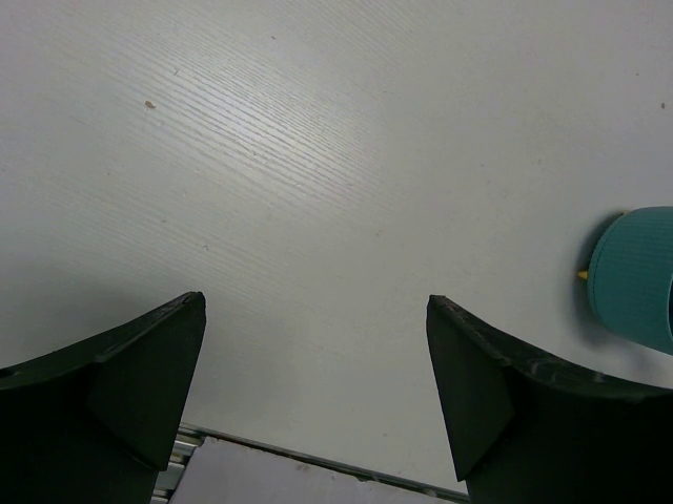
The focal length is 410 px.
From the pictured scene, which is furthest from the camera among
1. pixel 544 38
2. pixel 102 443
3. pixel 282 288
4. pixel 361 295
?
pixel 544 38

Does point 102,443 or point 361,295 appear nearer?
point 102,443

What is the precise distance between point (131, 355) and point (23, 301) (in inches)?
9.23

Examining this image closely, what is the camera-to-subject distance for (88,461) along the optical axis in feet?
0.262

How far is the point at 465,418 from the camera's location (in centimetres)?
10.6

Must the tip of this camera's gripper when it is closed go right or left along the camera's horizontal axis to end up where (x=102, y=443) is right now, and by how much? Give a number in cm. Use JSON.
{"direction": "left", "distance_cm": 4.1}

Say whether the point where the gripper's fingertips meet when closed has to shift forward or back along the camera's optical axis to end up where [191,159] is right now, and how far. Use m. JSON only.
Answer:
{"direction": "forward", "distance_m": 0.145}

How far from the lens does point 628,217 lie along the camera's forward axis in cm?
41.9

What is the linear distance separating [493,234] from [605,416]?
1.216 feet

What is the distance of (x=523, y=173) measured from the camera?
400 mm

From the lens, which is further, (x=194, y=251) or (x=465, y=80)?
(x=465, y=80)

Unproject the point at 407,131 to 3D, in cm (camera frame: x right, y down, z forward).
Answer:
(6.7, -10.6, 35.0)

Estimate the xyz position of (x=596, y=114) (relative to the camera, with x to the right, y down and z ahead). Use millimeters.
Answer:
(278, -147, 423)

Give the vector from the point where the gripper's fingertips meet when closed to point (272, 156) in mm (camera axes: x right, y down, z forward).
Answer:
(-37, -92, 165)

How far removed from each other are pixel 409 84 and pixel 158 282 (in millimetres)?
256

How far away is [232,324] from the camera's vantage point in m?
0.322

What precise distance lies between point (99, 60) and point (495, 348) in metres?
0.295

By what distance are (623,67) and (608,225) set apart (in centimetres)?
16.5

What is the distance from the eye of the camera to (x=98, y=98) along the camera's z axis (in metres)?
0.269

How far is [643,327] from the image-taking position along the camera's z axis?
385 millimetres

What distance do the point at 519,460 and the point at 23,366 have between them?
0.319ft

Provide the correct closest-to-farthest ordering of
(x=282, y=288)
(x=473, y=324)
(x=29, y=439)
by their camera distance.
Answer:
(x=29, y=439)
(x=473, y=324)
(x=282, y=288)

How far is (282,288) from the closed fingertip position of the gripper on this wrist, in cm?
18.5

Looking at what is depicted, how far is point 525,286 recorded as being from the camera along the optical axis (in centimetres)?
42.3

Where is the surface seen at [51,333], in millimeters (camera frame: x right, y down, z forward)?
(-190, 53, 279)

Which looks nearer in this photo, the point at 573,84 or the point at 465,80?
the point at 465,80

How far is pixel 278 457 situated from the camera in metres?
0.347
